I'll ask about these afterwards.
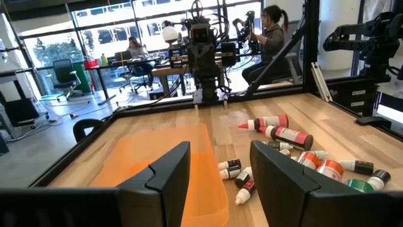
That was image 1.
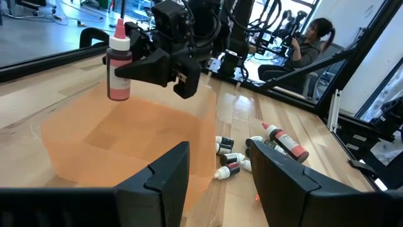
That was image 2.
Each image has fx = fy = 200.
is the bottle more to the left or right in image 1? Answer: right
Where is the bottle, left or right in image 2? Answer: left
